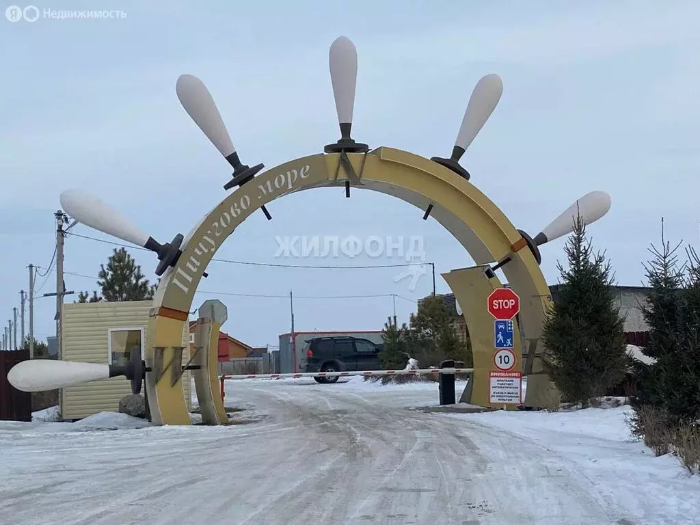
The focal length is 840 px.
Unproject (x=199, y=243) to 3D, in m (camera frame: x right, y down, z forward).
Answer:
(-2.74, -0.34, 15.23)

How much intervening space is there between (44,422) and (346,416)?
6.35 meters

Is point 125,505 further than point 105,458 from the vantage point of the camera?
No

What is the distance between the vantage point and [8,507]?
7680 mm

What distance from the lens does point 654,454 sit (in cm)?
946

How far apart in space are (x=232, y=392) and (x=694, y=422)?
2163 cm

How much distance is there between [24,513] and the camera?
7395mm

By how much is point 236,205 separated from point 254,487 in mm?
7963

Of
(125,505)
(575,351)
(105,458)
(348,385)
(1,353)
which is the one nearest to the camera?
(125,505)

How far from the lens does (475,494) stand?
307 inches

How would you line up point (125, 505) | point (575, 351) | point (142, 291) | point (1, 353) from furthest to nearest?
point (142, 291) → point (1, 353) → point (575, 351) → point (125, 505)

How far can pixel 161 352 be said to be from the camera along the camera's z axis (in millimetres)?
14719

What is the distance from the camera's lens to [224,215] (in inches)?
607

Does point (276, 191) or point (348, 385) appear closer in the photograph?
point (276, 191)

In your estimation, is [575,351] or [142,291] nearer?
[575,351]

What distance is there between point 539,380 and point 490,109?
17.8ft

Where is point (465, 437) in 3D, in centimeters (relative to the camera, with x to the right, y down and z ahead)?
(164, 248, 1183)

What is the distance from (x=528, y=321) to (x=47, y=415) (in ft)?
41.9

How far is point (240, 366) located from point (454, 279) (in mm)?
34375

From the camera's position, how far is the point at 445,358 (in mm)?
28047

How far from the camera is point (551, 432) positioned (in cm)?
1232

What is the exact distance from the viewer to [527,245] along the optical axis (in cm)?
1697

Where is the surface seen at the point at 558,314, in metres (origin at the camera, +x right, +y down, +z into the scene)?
(3.84, 0.96, 15.39)
